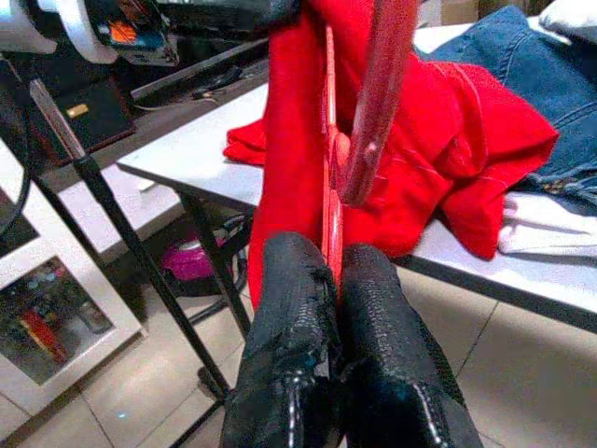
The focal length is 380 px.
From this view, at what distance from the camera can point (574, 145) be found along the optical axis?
0.268 metres

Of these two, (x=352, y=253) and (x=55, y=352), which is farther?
(x=55, y=352)

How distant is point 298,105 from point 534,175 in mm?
162

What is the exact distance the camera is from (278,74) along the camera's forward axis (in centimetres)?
20.8

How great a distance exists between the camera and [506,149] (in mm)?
241

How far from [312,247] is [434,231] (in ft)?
0.737

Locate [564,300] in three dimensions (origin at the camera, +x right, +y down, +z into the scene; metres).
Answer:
(0.156, 0.046, 0.217)

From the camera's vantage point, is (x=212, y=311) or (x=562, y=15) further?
(x=212, y=311)

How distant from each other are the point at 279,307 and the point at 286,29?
0.177 m

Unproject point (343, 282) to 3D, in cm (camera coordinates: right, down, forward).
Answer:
(1.0, 1.3, 7.8)

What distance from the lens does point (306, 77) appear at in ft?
0.683

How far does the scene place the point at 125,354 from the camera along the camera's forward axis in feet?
4.047

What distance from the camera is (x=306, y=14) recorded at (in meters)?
0.195

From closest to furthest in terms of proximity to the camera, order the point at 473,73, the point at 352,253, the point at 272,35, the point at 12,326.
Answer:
the point at 352,253 → the point at 272,35 → the point at 473,73 → the point at 12,326

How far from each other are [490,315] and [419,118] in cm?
94.0

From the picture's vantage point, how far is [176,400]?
104.5 cm

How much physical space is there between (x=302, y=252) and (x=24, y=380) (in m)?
1.344

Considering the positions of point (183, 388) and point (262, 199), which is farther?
point (183, 388)

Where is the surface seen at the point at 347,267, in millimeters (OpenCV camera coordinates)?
(11, 10, 82)

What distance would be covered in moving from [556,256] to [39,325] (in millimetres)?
1305

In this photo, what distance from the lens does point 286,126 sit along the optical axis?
0.219 metres

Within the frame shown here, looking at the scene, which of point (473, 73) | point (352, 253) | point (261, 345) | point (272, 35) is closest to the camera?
point (261, 345)

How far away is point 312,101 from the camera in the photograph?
0.708 feet
